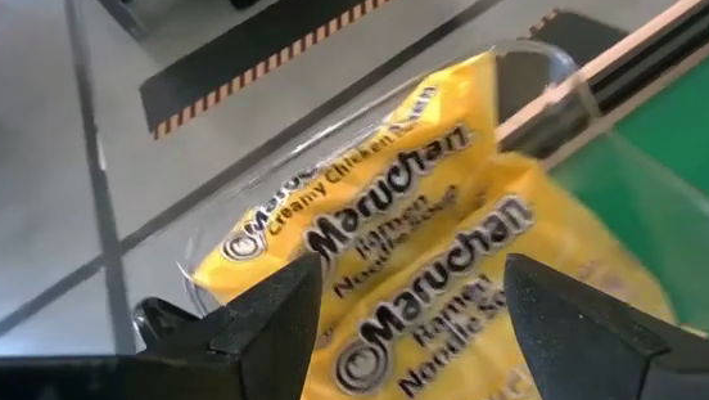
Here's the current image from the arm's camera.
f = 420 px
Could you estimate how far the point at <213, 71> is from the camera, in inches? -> 77.5 inches
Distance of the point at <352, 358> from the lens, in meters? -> 0.171 meters
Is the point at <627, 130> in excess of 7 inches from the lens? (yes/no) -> yes
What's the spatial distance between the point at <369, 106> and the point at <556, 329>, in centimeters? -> 147.9 centimeters
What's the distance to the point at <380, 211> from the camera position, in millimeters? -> 164 millimeters
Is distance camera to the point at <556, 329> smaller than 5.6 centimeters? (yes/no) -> no
